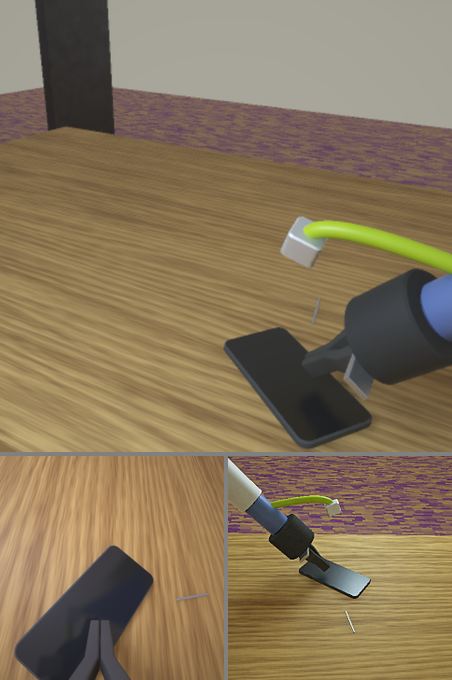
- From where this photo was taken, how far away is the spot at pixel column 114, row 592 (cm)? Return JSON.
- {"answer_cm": 14.7}
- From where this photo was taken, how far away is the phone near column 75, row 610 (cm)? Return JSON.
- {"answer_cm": 12.8}
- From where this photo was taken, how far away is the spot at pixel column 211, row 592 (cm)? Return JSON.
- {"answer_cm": 19.9}
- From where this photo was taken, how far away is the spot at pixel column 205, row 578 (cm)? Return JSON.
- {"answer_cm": 20.5}
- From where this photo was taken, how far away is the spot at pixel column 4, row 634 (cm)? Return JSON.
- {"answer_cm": 11.1}
